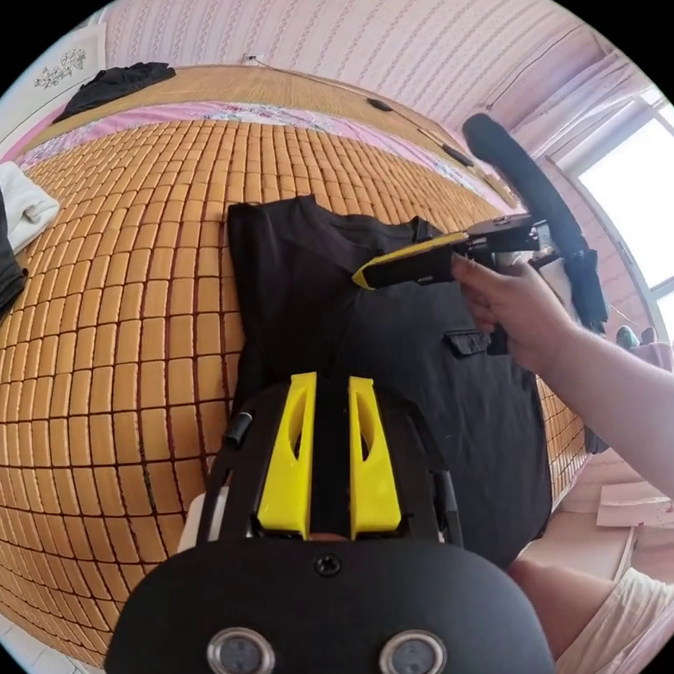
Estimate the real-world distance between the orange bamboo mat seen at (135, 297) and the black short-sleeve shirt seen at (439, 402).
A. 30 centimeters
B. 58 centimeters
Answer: A.
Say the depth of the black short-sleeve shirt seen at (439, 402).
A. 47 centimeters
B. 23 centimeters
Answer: B.
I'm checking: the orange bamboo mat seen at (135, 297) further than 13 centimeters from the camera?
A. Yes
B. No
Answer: A.
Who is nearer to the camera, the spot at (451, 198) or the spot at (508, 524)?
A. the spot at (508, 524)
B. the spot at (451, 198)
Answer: A.
